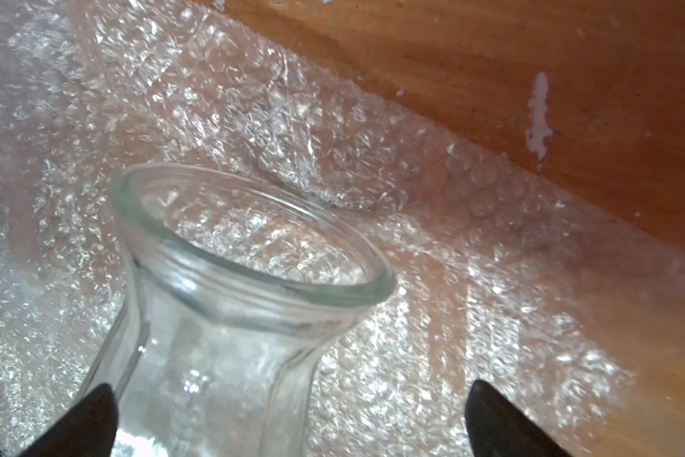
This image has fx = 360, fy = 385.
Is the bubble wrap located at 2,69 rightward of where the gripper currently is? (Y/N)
N
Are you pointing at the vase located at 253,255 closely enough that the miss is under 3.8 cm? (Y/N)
Y
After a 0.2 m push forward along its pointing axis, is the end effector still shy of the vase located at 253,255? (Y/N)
N
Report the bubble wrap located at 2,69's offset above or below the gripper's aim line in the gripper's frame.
up 2.3 in
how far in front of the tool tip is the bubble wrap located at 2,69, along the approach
6.1 in
